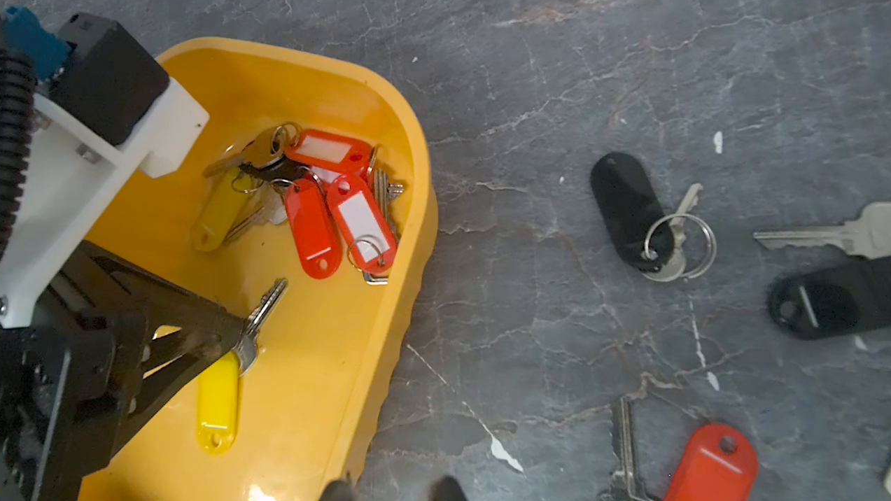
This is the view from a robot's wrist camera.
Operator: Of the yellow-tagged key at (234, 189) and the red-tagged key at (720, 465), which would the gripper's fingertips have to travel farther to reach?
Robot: the yellow-tagged key
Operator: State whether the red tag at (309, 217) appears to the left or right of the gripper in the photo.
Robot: left
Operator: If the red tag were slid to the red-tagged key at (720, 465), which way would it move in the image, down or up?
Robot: down
